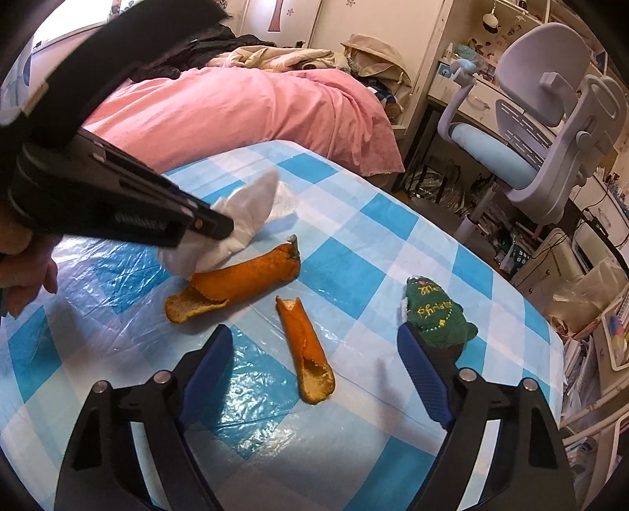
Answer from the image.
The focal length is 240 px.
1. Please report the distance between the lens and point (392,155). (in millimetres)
592 mm
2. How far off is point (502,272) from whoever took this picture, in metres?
1.042 m
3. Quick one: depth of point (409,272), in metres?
0.198 m
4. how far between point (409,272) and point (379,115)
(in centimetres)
52.0 cm
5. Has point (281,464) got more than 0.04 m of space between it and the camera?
yes
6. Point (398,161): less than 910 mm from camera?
yes
